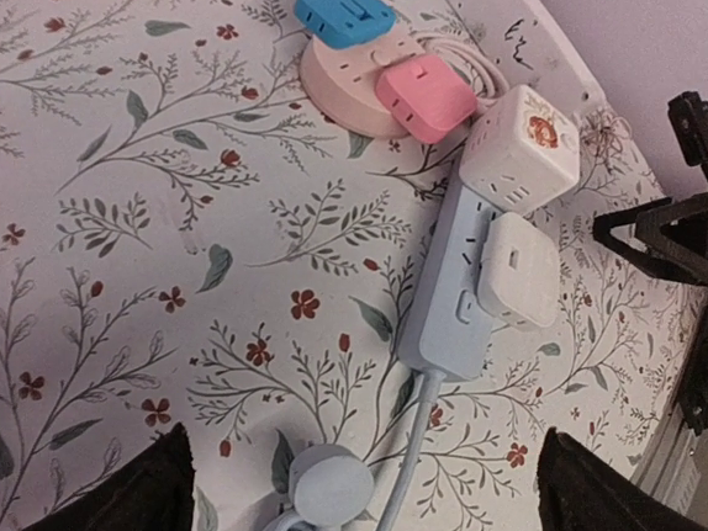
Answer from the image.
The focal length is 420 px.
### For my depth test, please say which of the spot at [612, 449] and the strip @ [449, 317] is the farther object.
The spot at [612, 449].

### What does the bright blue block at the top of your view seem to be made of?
Hard plastic

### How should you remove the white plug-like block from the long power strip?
Hold the strip steady, grip the block by its sides and pull it straight out without tugging on the cord.

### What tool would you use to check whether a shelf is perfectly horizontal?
A spirit level

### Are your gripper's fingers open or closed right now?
My gripper is open, with its two dark fingers spread well apart.

